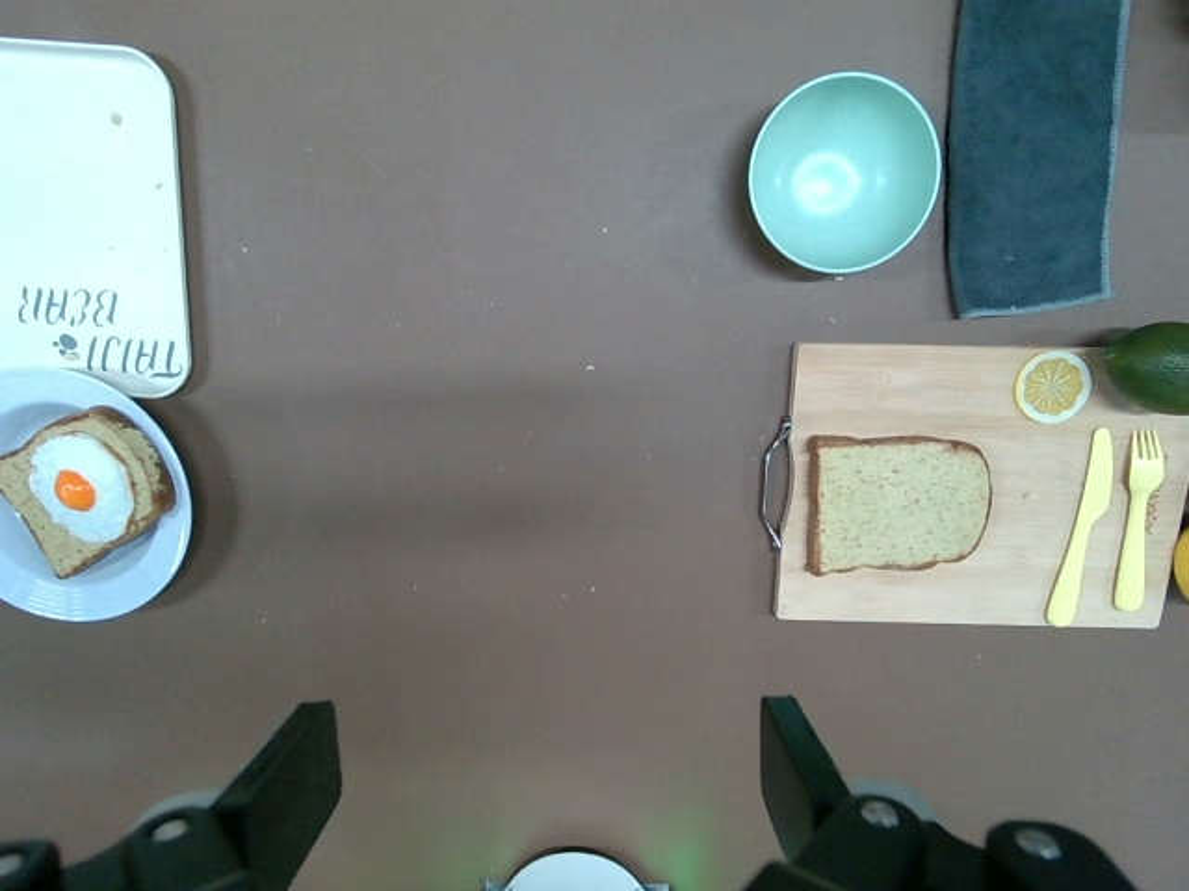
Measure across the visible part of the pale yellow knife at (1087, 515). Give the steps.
Physical size ≈ 16.9 cm
Endpoints: (1058, 626), (1110, 434)
Size in the image = √((1110 - 1058)² + (626 - 434)²) = 199 px
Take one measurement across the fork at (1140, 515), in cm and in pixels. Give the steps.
Physical size ≈ 15.4 cm
Endpoints: (1130, 609), (1151, 430)
Size in the image = √((1151 - 1130)² + (609 - 430)²) = 180 px
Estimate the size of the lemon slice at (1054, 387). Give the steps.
Physical size ≈ 5.8 cm
Endpoints: (1015, 387), (1089, 387)
Size in the image = 1089 - 1015 = 74 px
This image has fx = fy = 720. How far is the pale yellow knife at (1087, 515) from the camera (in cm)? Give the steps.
Depth = focal length · physical size / size in the image = 720 · 16.9 / 199 = 61.1 cm
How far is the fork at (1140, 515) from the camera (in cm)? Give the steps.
Depth = focal length · physical size / size in the image = 720 · 15.4 / 180 = 61.6 cm
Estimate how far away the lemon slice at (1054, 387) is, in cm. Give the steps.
Depth = focal length · physical size / size in the image = 720 · 5.8 / 74 = 56.4 cm
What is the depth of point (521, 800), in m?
0.68
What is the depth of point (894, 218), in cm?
52.7
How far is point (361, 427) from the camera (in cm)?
60.1
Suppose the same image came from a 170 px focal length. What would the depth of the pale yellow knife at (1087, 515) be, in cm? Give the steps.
Depth = focal length · physical size / size in the image = 170 · 16.9 / 199 = 14.4 cm
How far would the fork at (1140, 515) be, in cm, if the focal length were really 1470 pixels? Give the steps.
Depth = focal length · physical size / size in the image = 1470 · 15.4 / 180 = 125.8 cm
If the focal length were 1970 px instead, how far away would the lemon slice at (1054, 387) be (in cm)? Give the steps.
Depth = focal length · physical size / size in the image = 1970 · 5.8 / 74 = 154.4 cm
